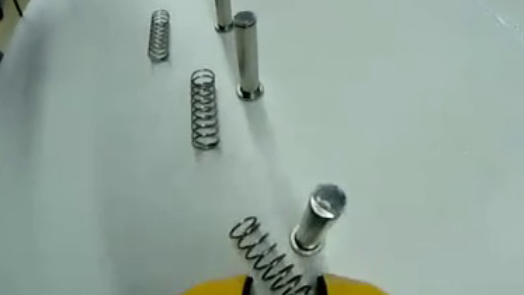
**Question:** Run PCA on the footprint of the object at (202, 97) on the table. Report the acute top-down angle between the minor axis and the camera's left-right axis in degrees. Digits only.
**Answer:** 6

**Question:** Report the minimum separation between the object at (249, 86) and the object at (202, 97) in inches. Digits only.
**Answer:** 0.5

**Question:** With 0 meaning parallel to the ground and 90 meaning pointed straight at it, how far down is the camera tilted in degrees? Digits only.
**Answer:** 60

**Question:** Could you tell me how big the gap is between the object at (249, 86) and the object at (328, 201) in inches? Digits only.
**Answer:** 3.3

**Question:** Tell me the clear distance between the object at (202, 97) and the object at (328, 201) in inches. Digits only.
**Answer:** 2.5

